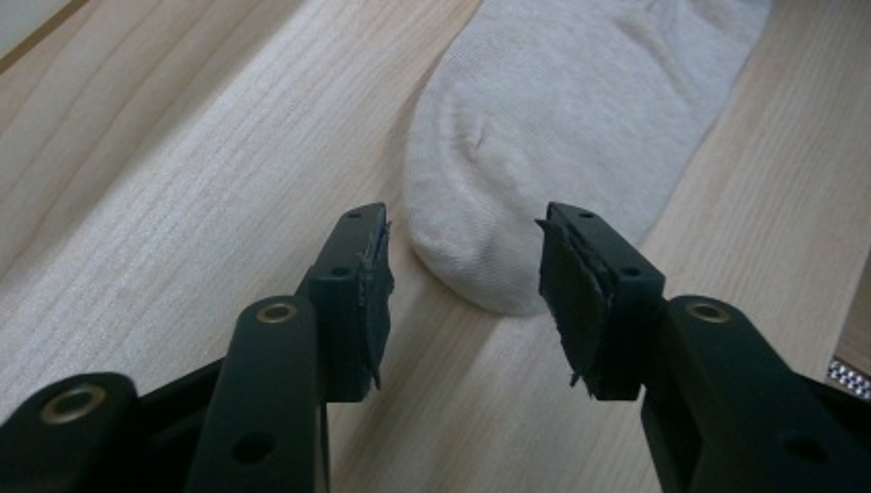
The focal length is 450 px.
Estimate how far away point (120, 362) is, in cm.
10.6
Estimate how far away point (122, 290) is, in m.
0.109
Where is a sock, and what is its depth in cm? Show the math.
Location: (576, 95)
Opposite edges: (449, 50), (675, 184)
Span in pixels = √((675 − 449)² + (184 − 50)²) = 263 px
Actual span ≈ 8.4 cm
Depth = focal length × actual span ÷ span in pixels = 450 × 8.4 ÷ 263 = 14.4 cm
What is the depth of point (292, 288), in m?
0.116
